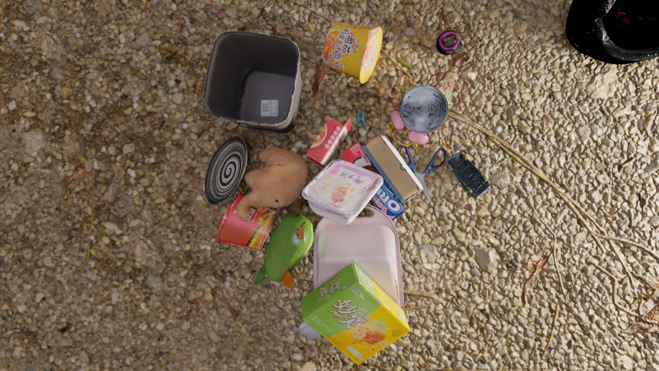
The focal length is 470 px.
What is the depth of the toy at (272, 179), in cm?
111.8
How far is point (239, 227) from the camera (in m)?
1.092
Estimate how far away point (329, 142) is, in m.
1.124
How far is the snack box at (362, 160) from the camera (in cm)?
115.8
